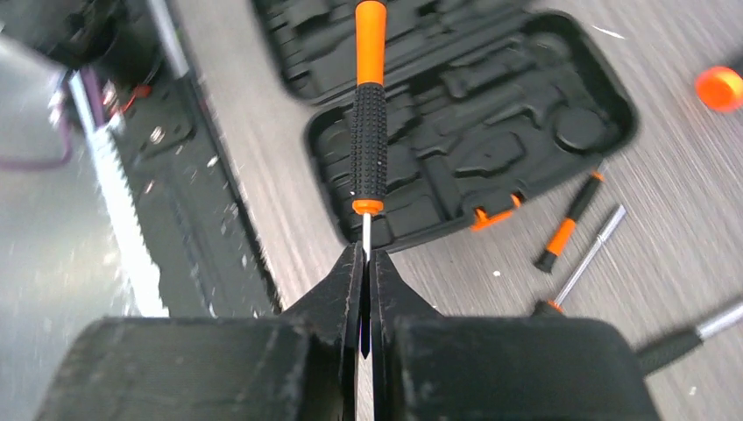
### What size is the ribbed grip at column 370, row 105 along its longest edge?
(1) 1.6 in
(2) 2.6 in
1

### the ribbed grip at column 370, row 105 how wide
I need it in inches.
0.5 in

### I need to know which is nearer the camera, the screwdriver at column 672, row 346 or the ribbed grip at column 370, row 105.
(1) the ribbed grip
(2) the screwdriver
1

